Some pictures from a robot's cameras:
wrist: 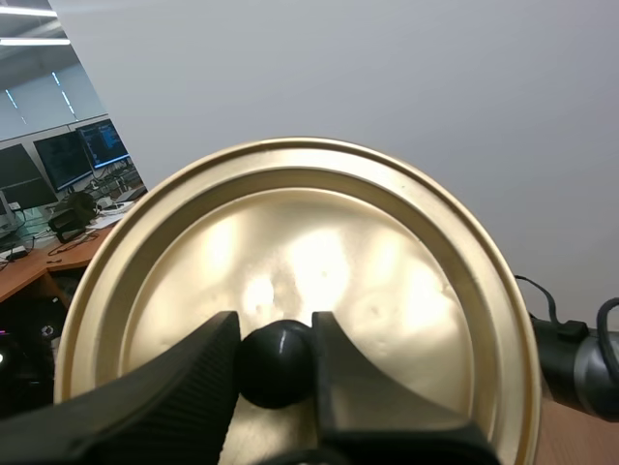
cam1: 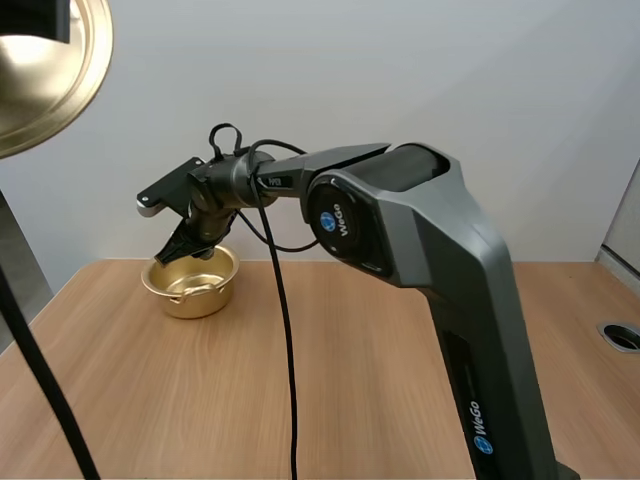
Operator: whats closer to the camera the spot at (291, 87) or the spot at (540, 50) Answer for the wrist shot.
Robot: spot at (540, 50)
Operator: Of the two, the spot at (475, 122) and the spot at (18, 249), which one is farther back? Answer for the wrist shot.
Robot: spot at (18, 249)
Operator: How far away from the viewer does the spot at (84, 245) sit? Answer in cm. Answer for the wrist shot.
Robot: 205.6
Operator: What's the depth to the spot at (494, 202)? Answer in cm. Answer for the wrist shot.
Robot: 52.0
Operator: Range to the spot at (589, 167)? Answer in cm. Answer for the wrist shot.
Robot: 47.2
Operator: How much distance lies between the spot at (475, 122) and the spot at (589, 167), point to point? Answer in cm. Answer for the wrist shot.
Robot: 15.5
